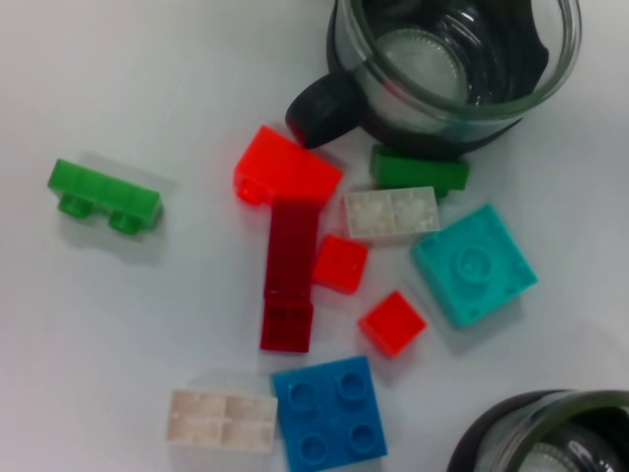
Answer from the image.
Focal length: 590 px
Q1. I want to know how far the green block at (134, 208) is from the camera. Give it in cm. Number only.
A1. 18.8

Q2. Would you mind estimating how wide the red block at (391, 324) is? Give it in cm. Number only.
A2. 1.7

